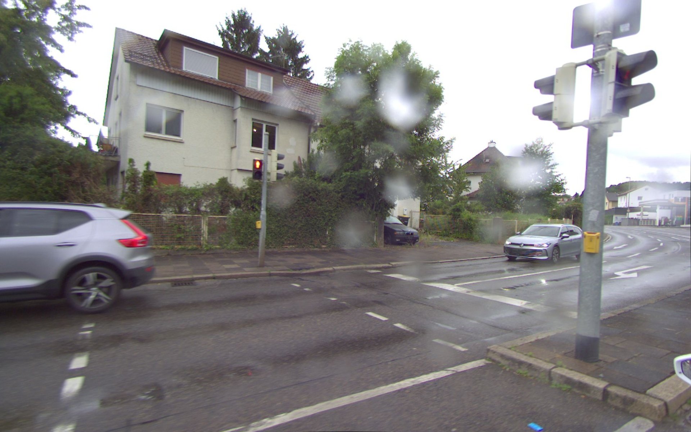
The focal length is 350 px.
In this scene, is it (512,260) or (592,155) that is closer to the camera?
(592,155)

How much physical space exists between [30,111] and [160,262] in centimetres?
807

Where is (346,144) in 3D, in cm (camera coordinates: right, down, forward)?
(-7, -290, 1435)

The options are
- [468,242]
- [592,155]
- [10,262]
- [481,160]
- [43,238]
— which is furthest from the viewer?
[481,160]

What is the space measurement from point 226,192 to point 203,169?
5.86 m

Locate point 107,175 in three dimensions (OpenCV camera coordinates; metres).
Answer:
(-13.92, -2.40, 20.54)

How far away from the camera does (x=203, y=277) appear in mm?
8406

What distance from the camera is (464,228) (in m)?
22.1

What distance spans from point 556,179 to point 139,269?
109ft

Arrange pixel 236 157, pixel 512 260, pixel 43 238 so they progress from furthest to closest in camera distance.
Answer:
pixel 236 157 → pixel 512 260 → pixel 43 238

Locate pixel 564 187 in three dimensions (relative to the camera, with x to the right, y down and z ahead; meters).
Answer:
(18.72, -2.62, 30.68)

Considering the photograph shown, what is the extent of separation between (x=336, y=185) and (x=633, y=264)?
35.9 feet

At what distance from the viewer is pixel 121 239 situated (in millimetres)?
5573

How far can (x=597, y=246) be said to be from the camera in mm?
3545

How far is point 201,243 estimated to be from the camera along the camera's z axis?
11.7m

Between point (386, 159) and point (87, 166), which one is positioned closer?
point (87, 166)

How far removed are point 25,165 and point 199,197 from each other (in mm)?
4546

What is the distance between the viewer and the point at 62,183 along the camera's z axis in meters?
10.2

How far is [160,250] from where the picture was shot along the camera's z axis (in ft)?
19.3

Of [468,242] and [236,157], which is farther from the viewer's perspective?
[468,242]

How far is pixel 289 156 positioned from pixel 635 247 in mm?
19642

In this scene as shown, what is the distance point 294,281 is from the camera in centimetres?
1322

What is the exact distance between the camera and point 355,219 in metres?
14.6
